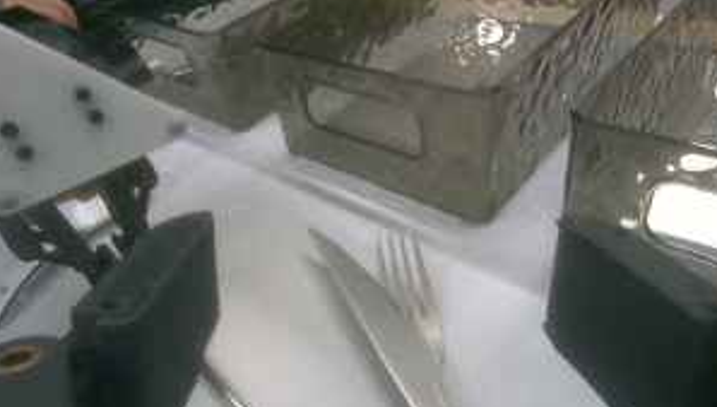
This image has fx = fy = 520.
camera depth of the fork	253 millimeters
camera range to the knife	211 millimeters
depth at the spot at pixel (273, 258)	275 millimeters
